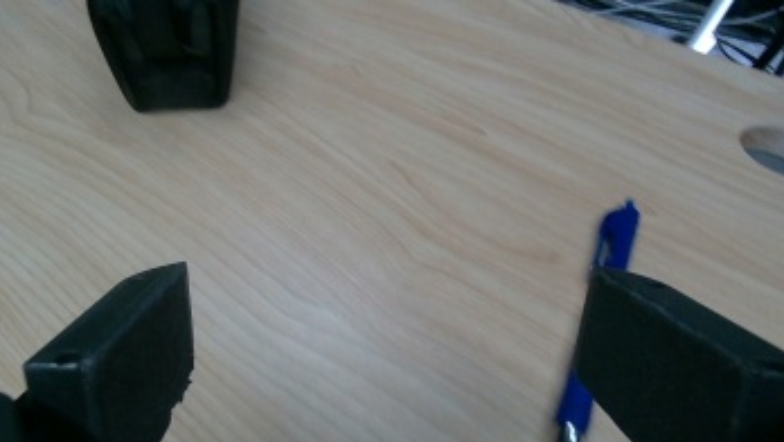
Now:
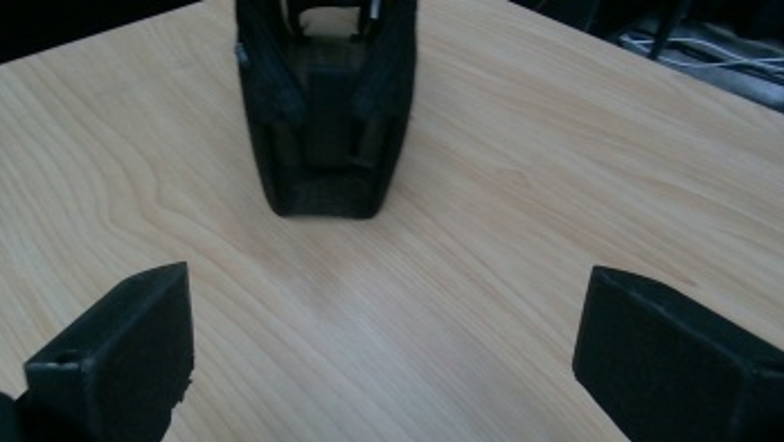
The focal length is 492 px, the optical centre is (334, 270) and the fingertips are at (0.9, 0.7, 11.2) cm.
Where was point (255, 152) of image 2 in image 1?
[105, 53]
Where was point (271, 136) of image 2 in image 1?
[109, 29]
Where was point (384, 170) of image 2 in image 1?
[220, 60]
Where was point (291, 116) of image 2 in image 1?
[123, 10]
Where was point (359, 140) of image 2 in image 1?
[189, 31]
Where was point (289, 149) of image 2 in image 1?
[129, 43]
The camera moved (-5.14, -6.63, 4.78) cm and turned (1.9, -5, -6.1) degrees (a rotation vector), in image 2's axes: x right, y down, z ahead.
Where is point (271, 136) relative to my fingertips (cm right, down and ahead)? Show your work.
Match in image 1: (109, 29)
Lens distortion: small
Without the rotation = (109, 29) rotated by (-1.9, 5, 6.1) degrees = (186, 37)
Parallax in y = 37 - 136 = -99 px
Pixels from centre = 37 - 270 = -233 px
Depth = (focal length · move down - pixels from centre · move ahead) / parallax = (492 · (-6.63) - (-233) · 4.78) / (-99) = (-3261.96 - (-1113.74)) / (-99) = -2148.22 / (-99) = 21.7 cm
Right of the camera = (x - centre x) · depth / focal length = (271 - 334) · 21.7 / 492 = -2.8 cm
Down from the camera = (y - centre y) · depth / focal length = (136 - 270) · 21.7 / 492 = -5.9 cm
Offset = (right, down, depth) - fingertips = (-2.8, -5.9, 21.7) - (0.9, 0.7, 11.2) = (-3.7, -6.6, 10.5) cm
Between the fingers? no
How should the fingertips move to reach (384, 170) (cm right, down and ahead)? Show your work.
Match in image 1: (220, 60)
Lens distortion: small
Without the rotation = (220, 60) rotated by (-1.9, 5, 6.1) degrees = (287, 73)
Parallax in x = 287 - 384 = -97 px
Pixels from centre = 287 - 334 = -47 px
Depth = (focal length · move right - pixels from centre · move ahead) / parallax = (492 · (-5.14) - (-47) · 4.78) / (-97) = (-2528.88 - (-224.66)) / (-97) = -2304.22 / (-97) = 23.8 cm
Right of the camera = (x - centre x) · depth / focal length = (384 - 334) · 23.8 / 492 = 2.4 cm
Down from the camera = (y - centre y) · depth / focal length = (170 - 270) · 23.8 / 492 = -4.8 cm
Offset = (right, down, depth) - fingertips = (2.4, -4.8, 23.8) - (0.9, 0.7, 11.2) = (1.5, -5.5, 12.6) cm
Between the fingers? no
